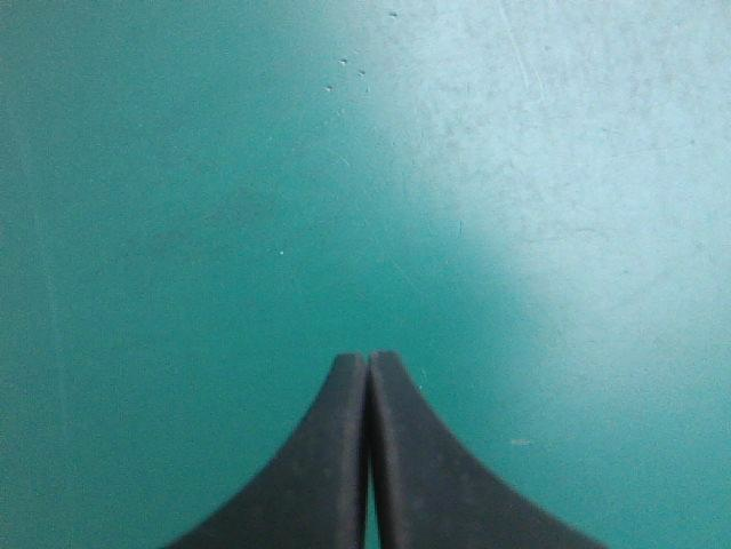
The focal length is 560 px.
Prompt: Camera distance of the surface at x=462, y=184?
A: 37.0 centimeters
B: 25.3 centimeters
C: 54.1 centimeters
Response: B

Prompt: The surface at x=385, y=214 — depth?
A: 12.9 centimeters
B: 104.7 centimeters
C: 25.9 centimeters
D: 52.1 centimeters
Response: C

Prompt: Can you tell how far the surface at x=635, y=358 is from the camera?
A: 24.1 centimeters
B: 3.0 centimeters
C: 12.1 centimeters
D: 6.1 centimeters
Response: A

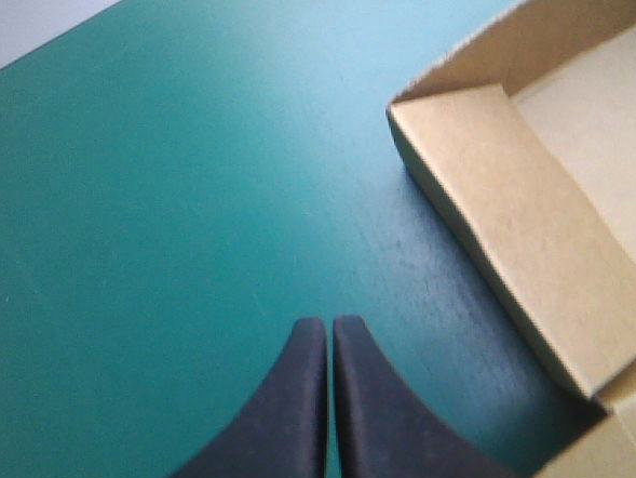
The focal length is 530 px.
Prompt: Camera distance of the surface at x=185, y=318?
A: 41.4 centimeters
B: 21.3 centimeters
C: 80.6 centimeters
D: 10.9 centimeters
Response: A

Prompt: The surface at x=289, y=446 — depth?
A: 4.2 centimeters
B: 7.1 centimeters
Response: B

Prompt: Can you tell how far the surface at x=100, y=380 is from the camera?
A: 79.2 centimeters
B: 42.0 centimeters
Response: B

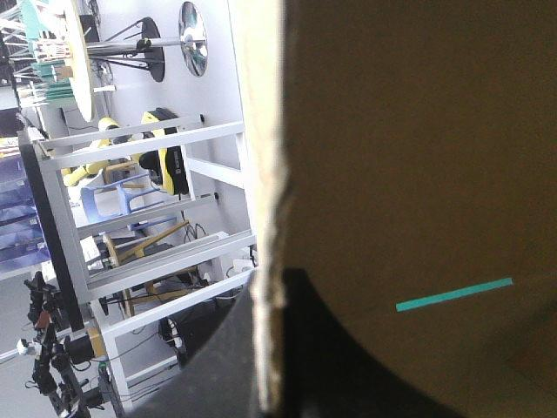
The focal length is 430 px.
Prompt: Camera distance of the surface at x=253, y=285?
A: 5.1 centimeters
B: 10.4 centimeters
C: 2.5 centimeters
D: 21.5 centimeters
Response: B

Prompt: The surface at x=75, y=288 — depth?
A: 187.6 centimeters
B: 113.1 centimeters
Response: A

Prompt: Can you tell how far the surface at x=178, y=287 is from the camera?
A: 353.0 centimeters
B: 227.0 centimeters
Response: A

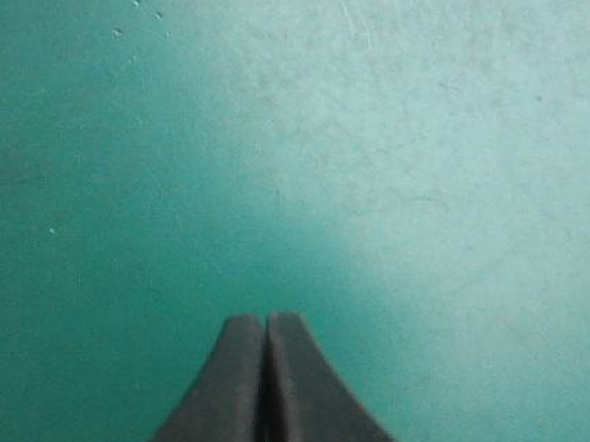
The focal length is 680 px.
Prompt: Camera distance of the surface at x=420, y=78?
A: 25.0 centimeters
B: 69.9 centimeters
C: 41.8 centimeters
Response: A

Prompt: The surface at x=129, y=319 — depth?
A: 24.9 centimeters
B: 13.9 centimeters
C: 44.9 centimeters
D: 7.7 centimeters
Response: A

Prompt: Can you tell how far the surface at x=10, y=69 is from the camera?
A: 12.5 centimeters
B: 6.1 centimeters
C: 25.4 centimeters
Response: C

